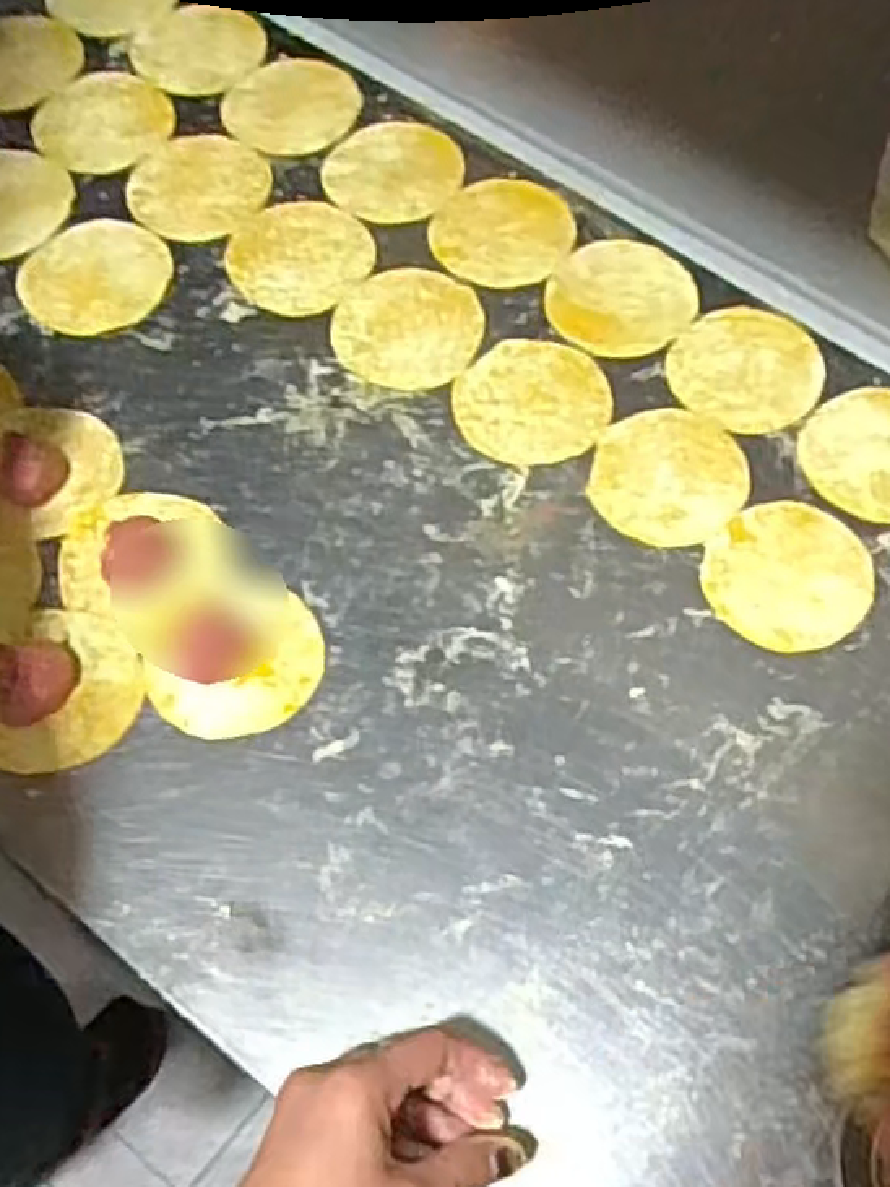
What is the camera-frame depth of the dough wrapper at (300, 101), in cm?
72.3
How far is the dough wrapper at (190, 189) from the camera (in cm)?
69.0
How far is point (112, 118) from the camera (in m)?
0.71
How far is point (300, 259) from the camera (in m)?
0.67
